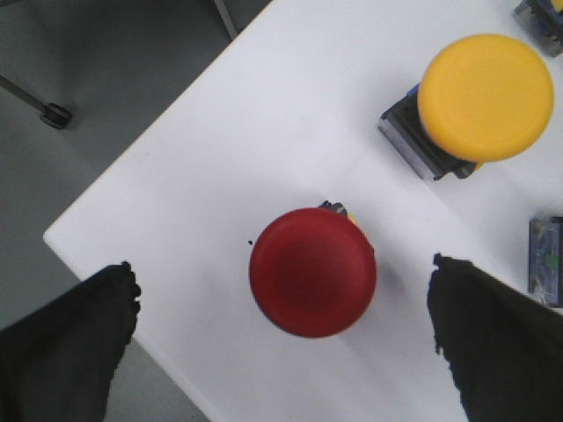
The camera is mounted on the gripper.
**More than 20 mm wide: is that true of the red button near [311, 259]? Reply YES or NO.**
YES

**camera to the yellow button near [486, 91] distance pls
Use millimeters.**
128 mm

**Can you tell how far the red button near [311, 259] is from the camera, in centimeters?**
13.0 cm

